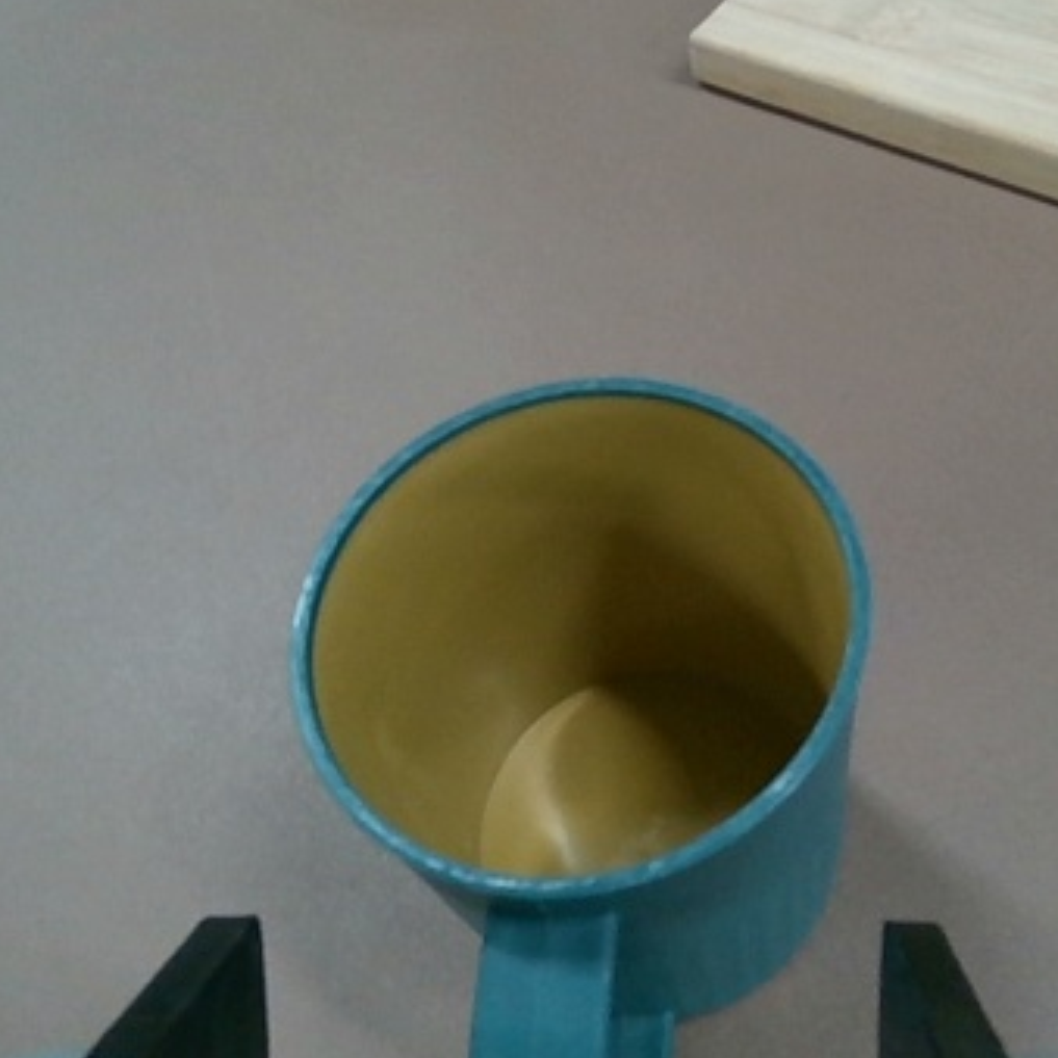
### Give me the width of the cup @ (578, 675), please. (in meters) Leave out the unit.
0.07

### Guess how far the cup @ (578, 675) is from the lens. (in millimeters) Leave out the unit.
266

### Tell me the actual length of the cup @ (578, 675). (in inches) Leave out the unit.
5

